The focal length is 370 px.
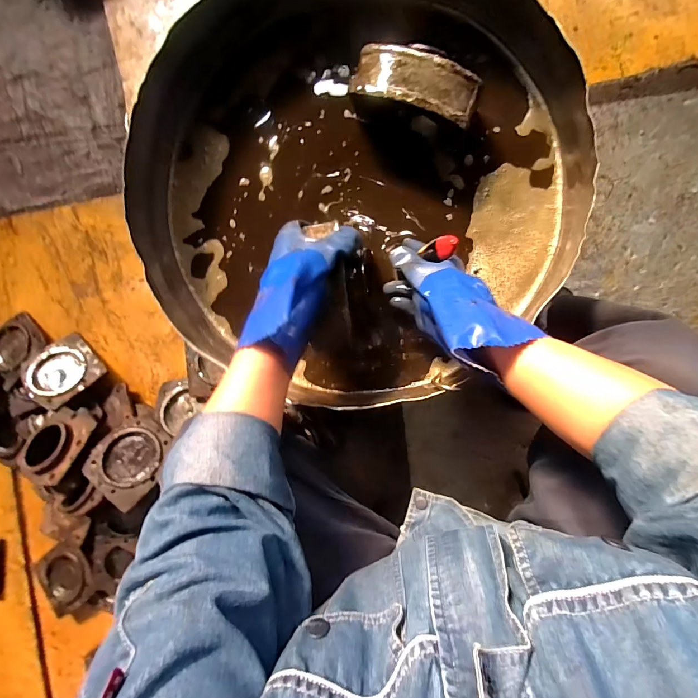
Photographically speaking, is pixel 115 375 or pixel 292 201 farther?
pixel 115 375

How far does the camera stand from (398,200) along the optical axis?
516 mm

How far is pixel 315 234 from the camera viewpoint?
1.524 ft

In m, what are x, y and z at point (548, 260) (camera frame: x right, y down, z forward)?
(0.281, -0.126, 0.488)

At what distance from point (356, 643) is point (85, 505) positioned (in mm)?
844

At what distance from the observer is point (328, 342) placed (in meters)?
0.47

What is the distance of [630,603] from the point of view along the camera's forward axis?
0.19m

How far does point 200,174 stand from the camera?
555 mm

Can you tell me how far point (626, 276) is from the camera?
74.0 centimetres

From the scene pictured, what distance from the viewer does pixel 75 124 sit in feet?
3.11

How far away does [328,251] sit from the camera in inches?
15.92

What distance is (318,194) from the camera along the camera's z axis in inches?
20.85

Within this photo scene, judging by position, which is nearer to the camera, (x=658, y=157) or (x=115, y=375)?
(x=658, y=157)

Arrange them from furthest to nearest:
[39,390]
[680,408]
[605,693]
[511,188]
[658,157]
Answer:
[39,390], [658,157], [511,188], [680,408], [605,693]

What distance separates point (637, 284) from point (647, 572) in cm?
74.9

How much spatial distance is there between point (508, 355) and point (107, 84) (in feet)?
3.83

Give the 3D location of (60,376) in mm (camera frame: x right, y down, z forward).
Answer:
(-682, 59, 934)

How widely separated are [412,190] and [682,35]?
784 mm

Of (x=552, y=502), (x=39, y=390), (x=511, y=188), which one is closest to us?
(x=552, y=502)

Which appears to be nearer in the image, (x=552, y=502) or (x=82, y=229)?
(x=552, y=502)

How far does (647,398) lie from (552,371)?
6.6cm

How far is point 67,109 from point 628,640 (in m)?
1.36

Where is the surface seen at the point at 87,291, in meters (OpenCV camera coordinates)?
(-0.661, -0.152, 0.983)
